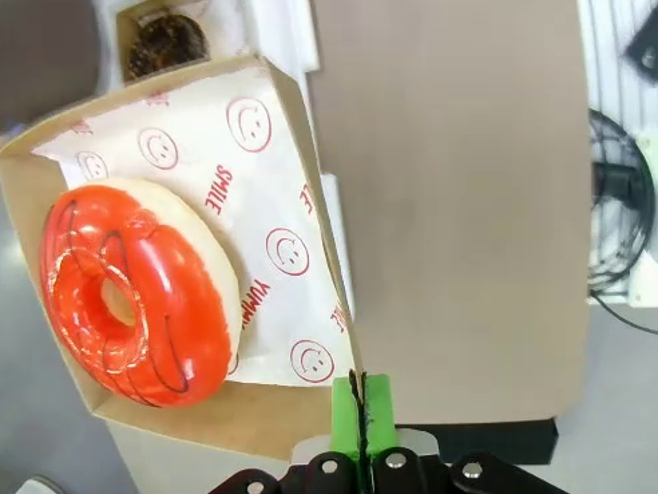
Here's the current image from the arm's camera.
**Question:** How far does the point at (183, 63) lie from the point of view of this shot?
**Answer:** 17.2 in

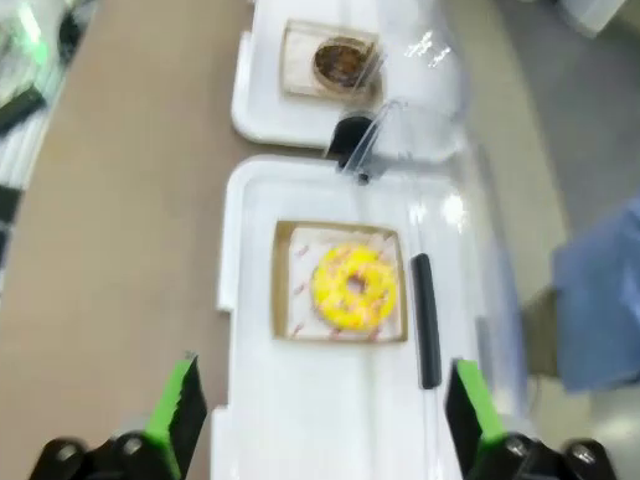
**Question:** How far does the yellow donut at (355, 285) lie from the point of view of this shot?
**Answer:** 18.8 in

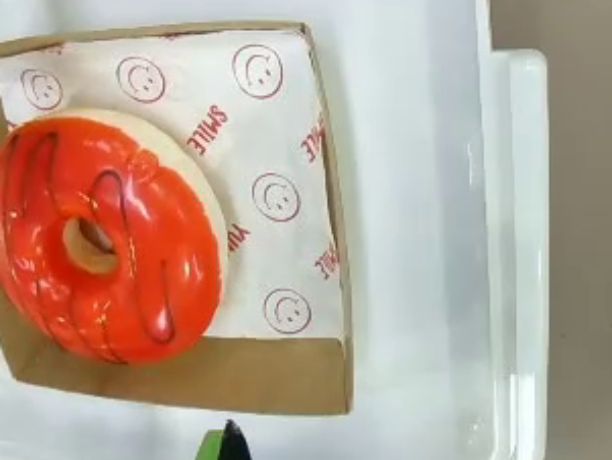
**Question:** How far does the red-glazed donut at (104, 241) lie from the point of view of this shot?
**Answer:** 9.7 in

